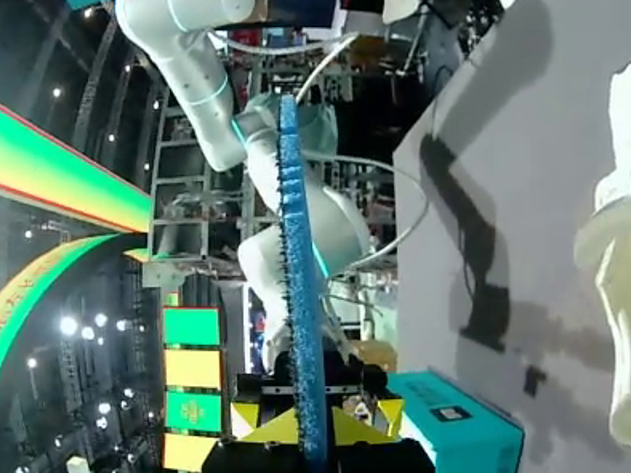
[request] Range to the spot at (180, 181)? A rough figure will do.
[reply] 2.4 m.
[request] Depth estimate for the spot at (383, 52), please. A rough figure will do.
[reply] 2.8 m.
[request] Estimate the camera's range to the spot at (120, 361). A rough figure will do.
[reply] 5.6 m.
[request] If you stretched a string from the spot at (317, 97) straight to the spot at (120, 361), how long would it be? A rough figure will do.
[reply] 6.0 m.
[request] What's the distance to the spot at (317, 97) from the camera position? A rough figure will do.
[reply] 2.6 m.
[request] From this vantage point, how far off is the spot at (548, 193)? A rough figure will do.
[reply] 0.3 m.
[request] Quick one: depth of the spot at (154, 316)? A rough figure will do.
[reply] 6.4 m.
